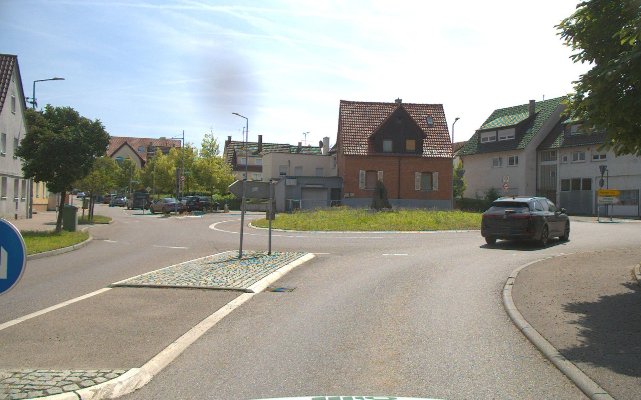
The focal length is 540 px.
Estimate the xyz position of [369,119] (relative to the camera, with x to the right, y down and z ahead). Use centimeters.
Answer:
(391, -664, 4865)

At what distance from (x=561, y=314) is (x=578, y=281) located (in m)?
2.39

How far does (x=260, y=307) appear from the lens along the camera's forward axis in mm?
7306

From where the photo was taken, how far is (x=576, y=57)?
850 cm

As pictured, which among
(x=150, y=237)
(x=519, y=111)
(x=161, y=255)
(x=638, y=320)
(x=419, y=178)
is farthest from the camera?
(x=519, y=111)

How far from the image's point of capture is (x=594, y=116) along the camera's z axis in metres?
8.37

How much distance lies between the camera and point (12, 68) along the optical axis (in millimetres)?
29835

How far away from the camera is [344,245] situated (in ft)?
54.2

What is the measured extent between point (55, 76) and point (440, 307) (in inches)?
1286

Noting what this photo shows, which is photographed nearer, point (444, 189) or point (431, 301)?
point (431, 301)

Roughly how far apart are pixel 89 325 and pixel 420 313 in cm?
399

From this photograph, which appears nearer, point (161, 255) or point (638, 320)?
point (638, 320)

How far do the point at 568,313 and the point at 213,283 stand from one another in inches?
211

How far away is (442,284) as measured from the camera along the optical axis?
904cm

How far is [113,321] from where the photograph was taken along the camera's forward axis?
6295mm

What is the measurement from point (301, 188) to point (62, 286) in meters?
39.1

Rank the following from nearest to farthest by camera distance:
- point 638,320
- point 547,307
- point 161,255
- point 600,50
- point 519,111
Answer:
point 638,320 → point 547,307 → point 600,50 → point 161,255 → point 519,111

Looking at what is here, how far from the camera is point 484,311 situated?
23.2 feet

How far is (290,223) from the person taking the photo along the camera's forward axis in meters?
25.5

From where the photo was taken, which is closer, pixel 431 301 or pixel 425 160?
pixel 431 301

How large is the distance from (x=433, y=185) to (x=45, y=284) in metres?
40.0

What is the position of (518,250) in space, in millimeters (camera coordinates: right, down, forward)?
(5194, 1385, 14519)

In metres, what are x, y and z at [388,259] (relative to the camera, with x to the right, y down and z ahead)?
(1.50, 1.43, 12.89)
